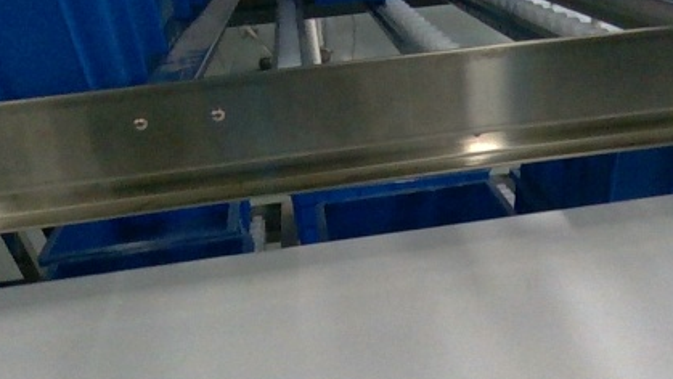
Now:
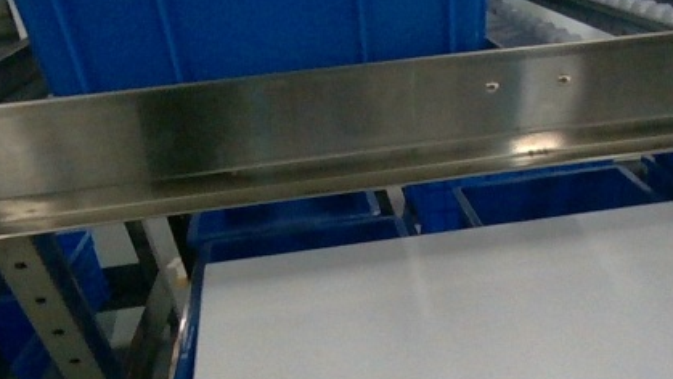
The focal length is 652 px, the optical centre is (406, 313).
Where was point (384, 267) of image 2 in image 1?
[80, 301]
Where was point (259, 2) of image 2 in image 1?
out of view
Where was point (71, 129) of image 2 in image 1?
out of view
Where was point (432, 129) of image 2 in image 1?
[80, 166]
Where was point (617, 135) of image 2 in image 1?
[293, 167]
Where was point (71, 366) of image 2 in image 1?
out of view
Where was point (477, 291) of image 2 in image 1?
[157, 327]
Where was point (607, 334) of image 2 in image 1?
[261, 374]
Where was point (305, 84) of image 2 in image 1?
out of view
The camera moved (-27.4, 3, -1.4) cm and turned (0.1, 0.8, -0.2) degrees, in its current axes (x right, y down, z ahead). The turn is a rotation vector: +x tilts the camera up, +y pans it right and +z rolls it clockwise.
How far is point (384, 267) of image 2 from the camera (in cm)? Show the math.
Match in image 1: (80, 301)
Lens distortion: small
Without the rotation = (80, 301) rotated by (-0.1, -0.8, 0.2) degrees = (69, 301)
Parallax in x = 69 - 384 = -315 px
Pixels from centre = 69 - 406 = -337 px
Depth = (focal length * move right - pixels from centre * move ahead) / parallax = (652 * (-27.4) - (-337) * (-1.4)) / (-315) = (-17864.8 - 471.8) / (-315) = -18336.6 / (-315) = 58.2 cm
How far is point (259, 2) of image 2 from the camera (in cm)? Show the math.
Match in image 1: out of view, so can't triangulate
Depth ≈ 44.3 cm
